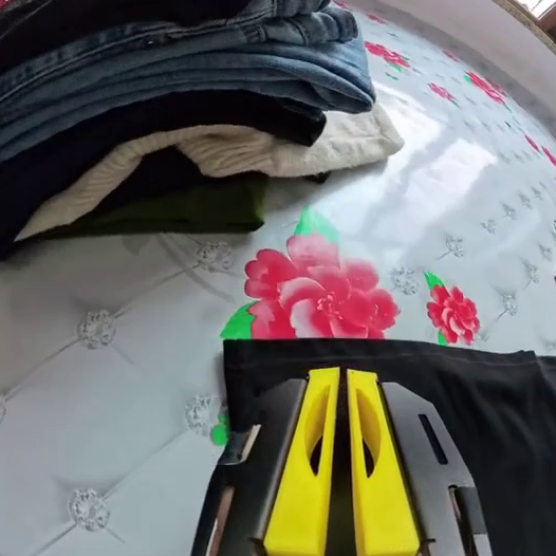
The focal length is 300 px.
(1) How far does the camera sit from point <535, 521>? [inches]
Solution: 7.9 inches
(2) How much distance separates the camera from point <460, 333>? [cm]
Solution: 33.3 centimetres
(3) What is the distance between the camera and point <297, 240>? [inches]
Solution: 13.7 inches
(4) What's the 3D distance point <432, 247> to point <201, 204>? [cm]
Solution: 30.9 centimetres
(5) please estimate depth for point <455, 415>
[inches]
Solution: 10.5 inches
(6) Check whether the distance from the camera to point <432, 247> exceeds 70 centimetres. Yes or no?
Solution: no
